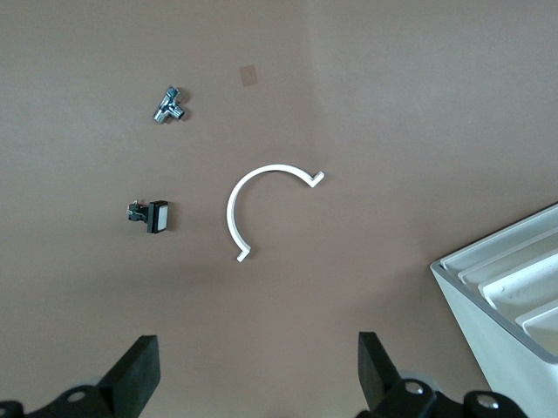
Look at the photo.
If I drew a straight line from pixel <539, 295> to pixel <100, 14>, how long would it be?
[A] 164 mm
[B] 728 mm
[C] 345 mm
[B] 728 mm
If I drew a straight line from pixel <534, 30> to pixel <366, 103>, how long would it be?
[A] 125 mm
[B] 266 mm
[B] 266 mm
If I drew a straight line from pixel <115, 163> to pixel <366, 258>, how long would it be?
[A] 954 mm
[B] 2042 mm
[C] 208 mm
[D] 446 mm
[D] 446 mm
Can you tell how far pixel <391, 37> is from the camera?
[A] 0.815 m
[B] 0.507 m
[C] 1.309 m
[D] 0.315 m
[B] 0.507 m
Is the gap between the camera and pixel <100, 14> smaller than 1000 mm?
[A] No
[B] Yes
[B] Yes
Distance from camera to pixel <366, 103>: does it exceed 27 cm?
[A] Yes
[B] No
[A] Yes
